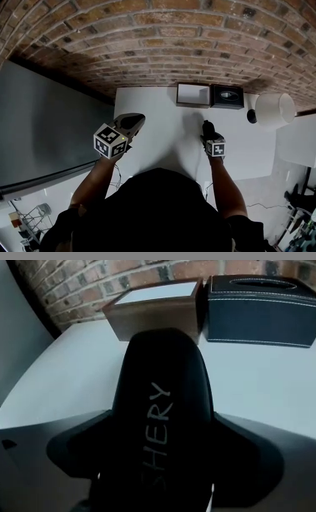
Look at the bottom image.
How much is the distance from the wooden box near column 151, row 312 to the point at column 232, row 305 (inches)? 5.4
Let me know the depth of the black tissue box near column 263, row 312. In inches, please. 5.1
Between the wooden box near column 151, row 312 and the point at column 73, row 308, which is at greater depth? point at column 73, row 308
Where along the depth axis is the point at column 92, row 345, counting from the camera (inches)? 13.3
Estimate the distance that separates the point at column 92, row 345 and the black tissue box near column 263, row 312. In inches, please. 16.3
